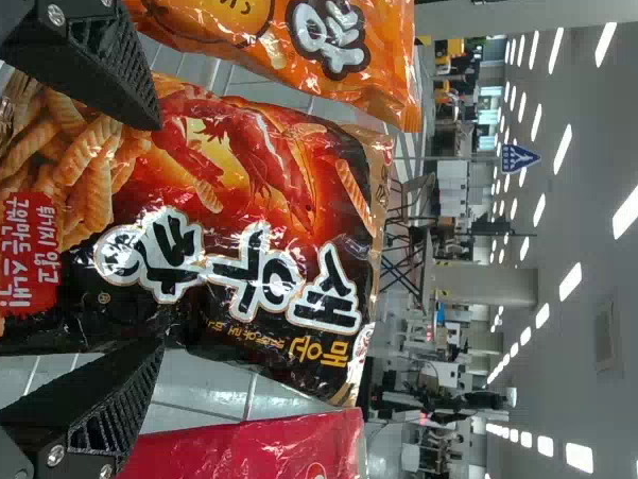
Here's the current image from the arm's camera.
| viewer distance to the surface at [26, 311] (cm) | 16.9 |
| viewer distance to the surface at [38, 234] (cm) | 17.4 |
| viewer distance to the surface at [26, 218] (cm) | 17.4 |
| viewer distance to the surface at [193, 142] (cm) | 20.0 |
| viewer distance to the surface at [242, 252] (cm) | 19.7 |
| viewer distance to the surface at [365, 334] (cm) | 23.2 |
